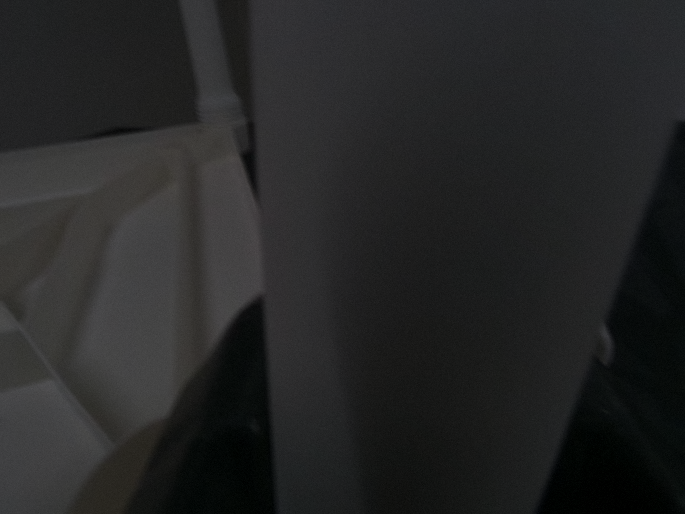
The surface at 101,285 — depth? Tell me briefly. About 34.4 centimeters from the camera.
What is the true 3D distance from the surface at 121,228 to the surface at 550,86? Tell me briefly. Roughly 44.8 centimeters.
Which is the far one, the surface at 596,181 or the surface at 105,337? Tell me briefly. Farther: the surface at 105,337
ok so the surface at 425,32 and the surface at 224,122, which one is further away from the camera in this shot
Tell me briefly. That's the surface at 224,122.
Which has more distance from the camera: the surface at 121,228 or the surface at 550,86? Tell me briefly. I think the surface at 121,228.
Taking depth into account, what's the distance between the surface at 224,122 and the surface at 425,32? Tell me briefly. roughly 52.9 centimeters
